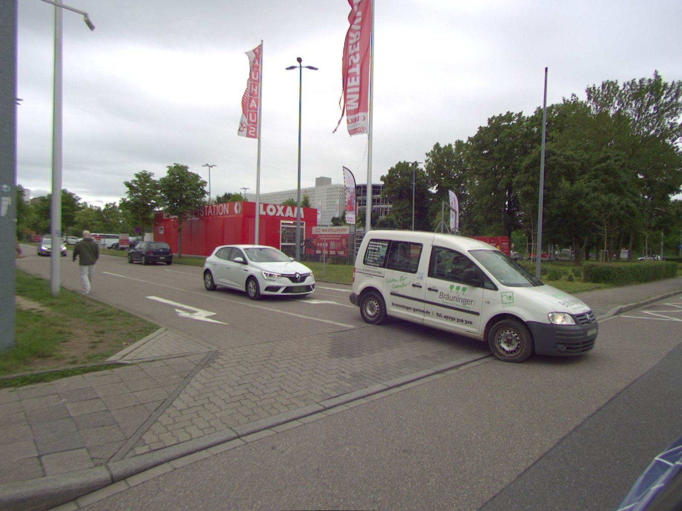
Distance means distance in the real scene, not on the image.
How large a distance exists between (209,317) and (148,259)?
1856 cm

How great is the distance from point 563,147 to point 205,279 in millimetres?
38097

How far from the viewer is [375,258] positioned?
8.57 meters

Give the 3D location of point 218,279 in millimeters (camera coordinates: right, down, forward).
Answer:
(-3761, 695, 12805)

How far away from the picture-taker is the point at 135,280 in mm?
16732

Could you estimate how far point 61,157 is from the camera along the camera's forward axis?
9481 millimetres

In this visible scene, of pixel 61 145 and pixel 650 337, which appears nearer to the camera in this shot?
pixel 650 337

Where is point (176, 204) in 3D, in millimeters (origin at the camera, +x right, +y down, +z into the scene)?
(-11654, -3454, 29584)

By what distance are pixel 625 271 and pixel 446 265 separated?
15.7m

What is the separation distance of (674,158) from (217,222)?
40.3 meters

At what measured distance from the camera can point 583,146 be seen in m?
42.0

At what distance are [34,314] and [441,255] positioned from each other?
7.76 m

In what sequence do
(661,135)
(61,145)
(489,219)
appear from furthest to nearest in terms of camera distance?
(489,219) → (661,135) → (61,145)

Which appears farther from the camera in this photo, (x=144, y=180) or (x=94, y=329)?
(x=144, y=180)

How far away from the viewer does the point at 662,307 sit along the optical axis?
12954 mm

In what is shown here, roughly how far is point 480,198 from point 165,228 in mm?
50327

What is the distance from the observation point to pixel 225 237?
89.0ft

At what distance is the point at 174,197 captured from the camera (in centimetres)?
2848

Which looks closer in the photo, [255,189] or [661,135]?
[255,189]

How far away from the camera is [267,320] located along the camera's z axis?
842cm

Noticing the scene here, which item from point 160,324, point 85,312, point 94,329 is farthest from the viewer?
point 85,312

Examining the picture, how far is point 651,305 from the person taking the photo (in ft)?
44.0

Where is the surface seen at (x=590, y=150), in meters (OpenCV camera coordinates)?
(24.46, -9.95, 42.21)
